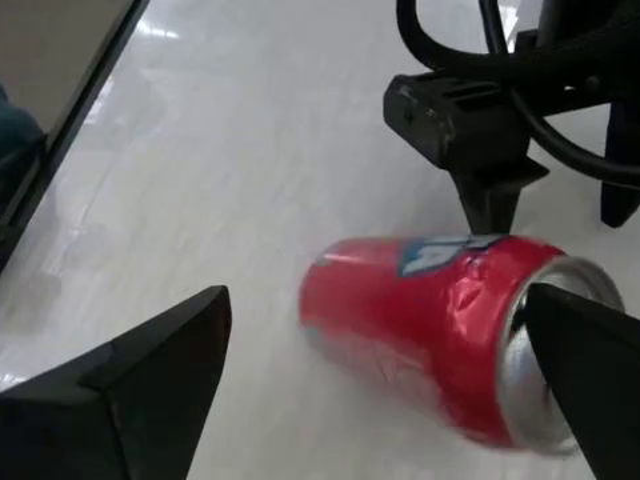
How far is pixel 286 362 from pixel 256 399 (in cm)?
2.4

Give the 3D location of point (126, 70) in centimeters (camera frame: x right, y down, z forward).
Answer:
(-14.2, -12.4, 32.0)

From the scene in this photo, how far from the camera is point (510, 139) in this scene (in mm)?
145

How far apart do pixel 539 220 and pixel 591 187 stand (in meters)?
0.042

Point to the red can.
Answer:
[447,332]

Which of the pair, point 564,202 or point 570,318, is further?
point 564,202

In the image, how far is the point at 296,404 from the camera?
0.222m

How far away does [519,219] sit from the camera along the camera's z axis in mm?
252

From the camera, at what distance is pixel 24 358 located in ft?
0.791

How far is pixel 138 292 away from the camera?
0.252m

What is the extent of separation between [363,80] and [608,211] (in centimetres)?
17.5

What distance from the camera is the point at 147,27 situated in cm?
33.6

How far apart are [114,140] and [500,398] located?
28.6 centimetres

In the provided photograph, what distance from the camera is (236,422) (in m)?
0.221

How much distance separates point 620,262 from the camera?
238 mm

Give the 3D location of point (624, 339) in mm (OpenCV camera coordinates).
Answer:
(53, 17, 72)

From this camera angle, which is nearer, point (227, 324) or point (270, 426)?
point (227, 324)

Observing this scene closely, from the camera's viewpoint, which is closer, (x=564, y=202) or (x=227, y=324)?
(x=227, y=324)
